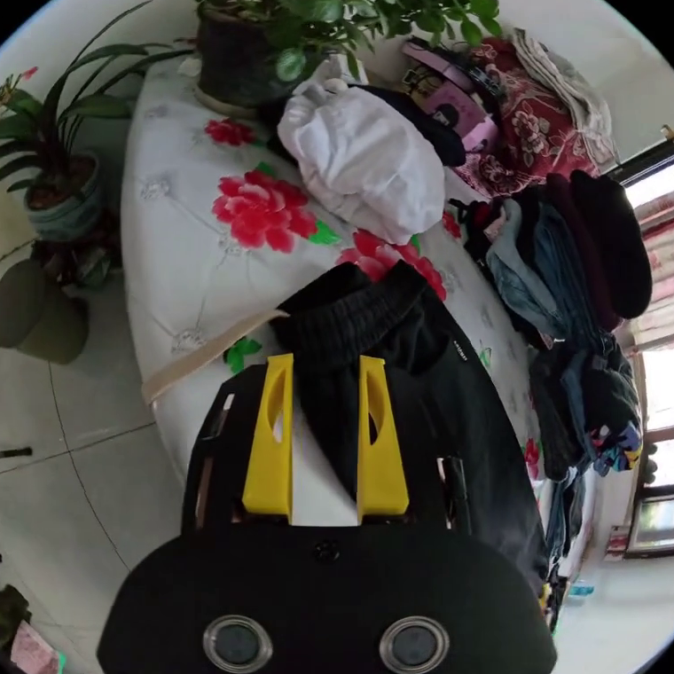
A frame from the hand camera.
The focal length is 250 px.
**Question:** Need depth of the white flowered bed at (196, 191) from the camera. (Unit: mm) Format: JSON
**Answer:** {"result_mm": 272}

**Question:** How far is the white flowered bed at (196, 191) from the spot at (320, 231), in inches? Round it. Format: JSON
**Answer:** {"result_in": 7}

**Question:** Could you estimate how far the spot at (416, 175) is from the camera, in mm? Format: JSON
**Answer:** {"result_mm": 326}

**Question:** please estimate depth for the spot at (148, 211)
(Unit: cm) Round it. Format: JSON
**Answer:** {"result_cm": 24}

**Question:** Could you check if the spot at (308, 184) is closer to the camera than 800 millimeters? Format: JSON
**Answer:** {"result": true}

